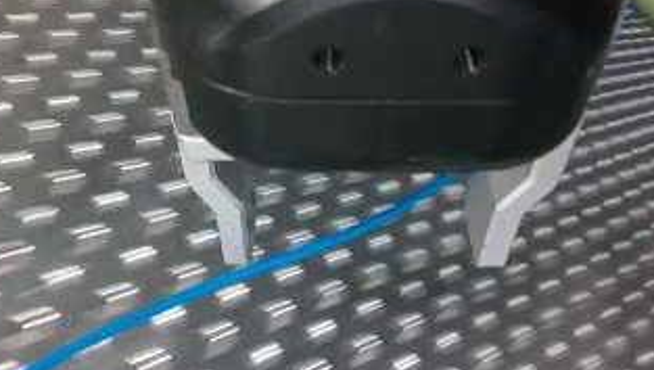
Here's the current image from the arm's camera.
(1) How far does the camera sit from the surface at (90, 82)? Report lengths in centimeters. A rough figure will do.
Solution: 21 cm
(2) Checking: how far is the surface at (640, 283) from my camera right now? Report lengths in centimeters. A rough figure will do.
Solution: 27 cm
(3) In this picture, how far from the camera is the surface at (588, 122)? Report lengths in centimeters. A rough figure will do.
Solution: 34 cm
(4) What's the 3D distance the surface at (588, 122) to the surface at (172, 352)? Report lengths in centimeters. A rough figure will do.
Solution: 27 cm
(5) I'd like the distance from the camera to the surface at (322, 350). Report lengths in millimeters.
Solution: 178 mm
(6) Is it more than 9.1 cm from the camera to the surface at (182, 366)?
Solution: Yes
